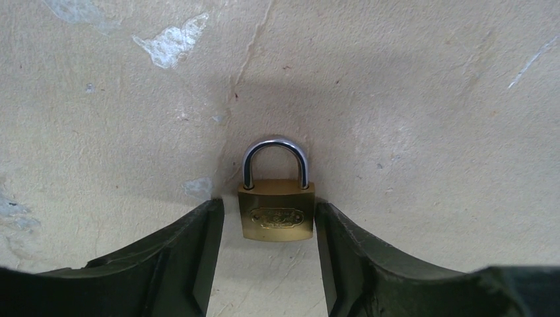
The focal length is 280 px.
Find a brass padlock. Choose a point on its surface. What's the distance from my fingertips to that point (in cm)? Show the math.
Where the fingertips would meet: pixel (269, 207), depth ≈ 14.8 cm
Brass padlock: pixel (277, 201), depth ≈ 13.6 cm
Ahead = object depth − fingertip depth = 13.6 − 14.8 = -1.2 cm
Right of the fingertips ≈ 0.4 cm
Down from the fingertips ≈ -0.5 cm
Total distance = √(ahead² + right² + down²) = √((-1.2)² + 0.4² + (-0.5)²) = 1.4 cm
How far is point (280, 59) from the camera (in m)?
0.11
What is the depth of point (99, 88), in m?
0.12
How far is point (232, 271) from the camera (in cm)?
17.9
